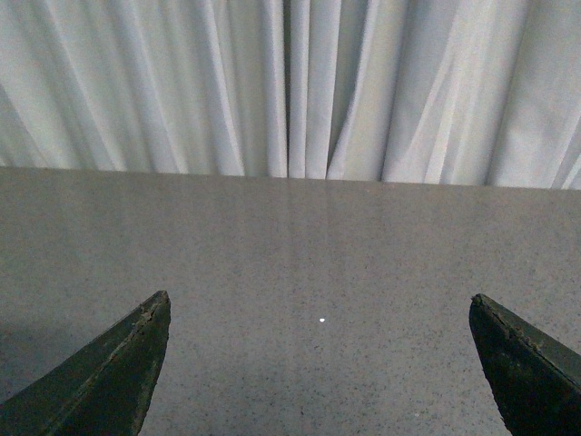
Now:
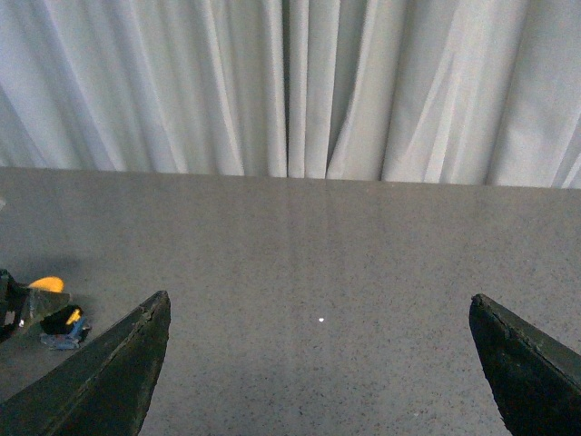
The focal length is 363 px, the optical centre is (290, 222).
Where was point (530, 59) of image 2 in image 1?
[530, 61]
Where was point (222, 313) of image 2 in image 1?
[223, 314]
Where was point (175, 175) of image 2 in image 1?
[176, 175]
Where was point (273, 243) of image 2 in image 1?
[274, 244]
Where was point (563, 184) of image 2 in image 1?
[563, 185]
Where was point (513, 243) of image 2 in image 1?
[513, 244]
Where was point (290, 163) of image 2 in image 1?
[290, 163]
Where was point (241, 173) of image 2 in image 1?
[242, 173]
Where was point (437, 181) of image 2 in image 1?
[437, 182]
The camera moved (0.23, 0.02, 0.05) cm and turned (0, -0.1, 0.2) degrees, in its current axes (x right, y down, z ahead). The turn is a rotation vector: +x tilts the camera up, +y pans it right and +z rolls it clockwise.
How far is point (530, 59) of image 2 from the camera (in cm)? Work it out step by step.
Same point in image 1: (530, 61)
Lens distortion: small
With the camera's turn undone = (530, 61) rotated by (0, 0.1, -0.2) degrees = (530, 60)
Disparity in y = 60 - 59 = 1 px, too small to triangulate
Estimated depth ≈ 52.1 cm
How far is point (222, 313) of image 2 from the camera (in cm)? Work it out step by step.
Same point in image 1: (223, 314)
Lens distortion: small
With the camera's turn undone = (223, 314) rotated by (0, 0.1, -0.2) degrees = (224, 314)
Disparity in x = 224 - 222 = 2 px, too small to triangulate
Estimated depth ≈ 40.5 cm
